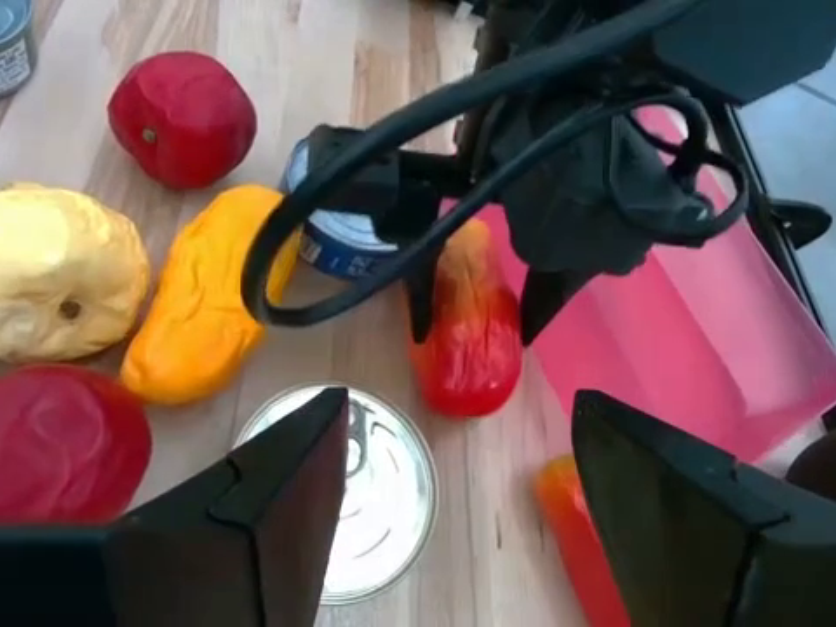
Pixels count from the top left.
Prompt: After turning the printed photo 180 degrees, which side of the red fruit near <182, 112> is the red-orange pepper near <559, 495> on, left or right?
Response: left

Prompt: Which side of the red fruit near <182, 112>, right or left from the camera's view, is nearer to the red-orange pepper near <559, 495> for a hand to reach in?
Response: right

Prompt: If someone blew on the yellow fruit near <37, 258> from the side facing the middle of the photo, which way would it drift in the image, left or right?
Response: left

